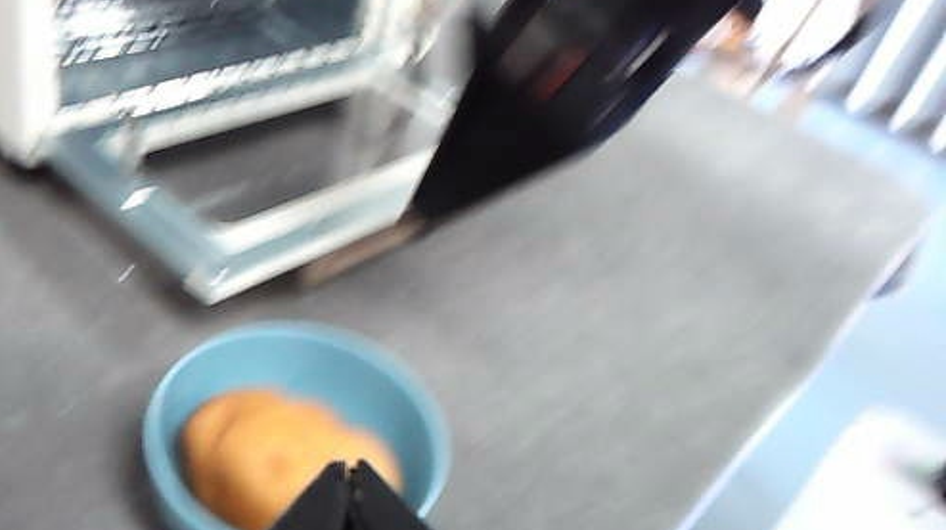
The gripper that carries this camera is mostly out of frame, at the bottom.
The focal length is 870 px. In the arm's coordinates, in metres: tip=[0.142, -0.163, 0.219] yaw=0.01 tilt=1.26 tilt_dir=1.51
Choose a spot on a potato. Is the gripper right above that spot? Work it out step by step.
Potato: at (280, 458)
Going straight down, the gripper lands: below the picture
Gap right in the picture ~ 0.003 m
Gap up in the picture ~ 0.148 m
Picture right, in the arm's axes = (cos(yaw), sin(yaw)) = (cos(0.01), sin(0.01)) = (1.000, 0.010)
Picture up, in the arm's axes = (-sin(yaw), cos(yaw)) = (-0.010, 1.000)
Move = gap right * picture right + gap up * picture up = 0.003 * (1.000, 0.010) + 0.148 * (-0.010, 1.000) = (0.002, 0.148) m
Goal = tip + move = (0.142, -0.163) + (0.002, 0.148) = (0.144, -0.015) m
Length of the move = sqrt(0.002**2 + 0.148**2) = 0.148 m
Lined up (within 0.02 m)? 0.148 >= 0.02, so no
